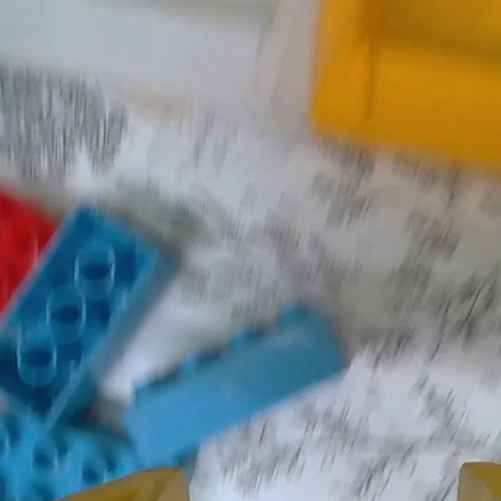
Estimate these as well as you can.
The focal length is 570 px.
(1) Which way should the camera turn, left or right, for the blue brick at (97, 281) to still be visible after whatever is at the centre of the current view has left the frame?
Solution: left
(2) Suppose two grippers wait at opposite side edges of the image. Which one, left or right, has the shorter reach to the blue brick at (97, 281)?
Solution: left
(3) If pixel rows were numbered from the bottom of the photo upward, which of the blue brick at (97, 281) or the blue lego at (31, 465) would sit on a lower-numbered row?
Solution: the blue lego
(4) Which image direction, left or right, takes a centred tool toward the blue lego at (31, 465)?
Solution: left
